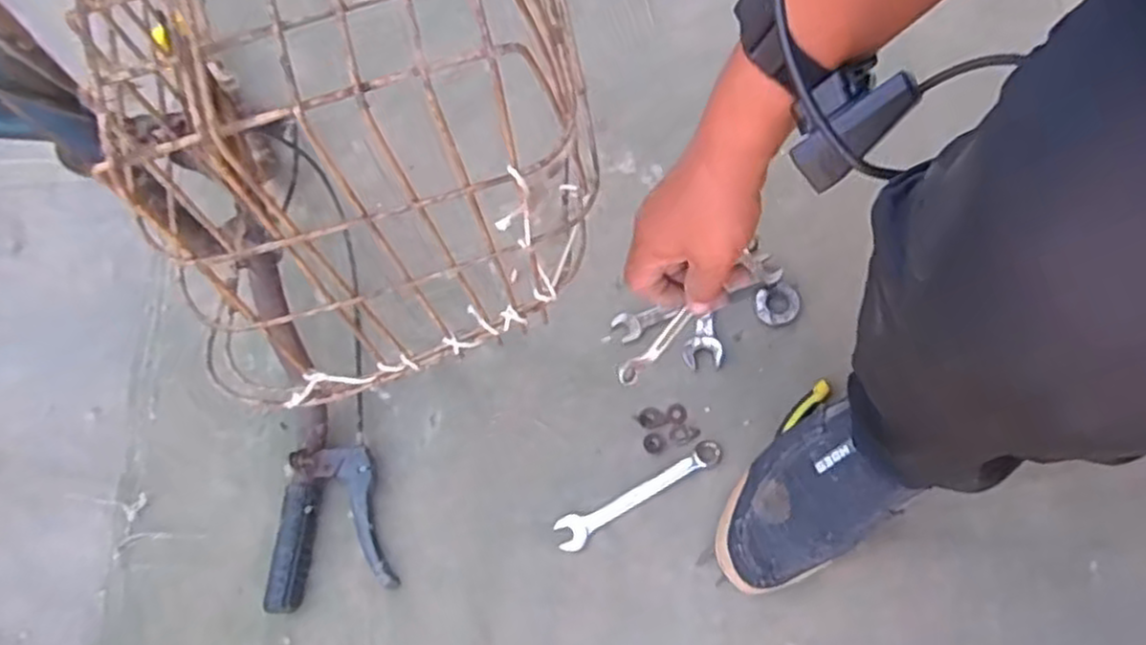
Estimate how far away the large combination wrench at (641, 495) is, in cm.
64.4
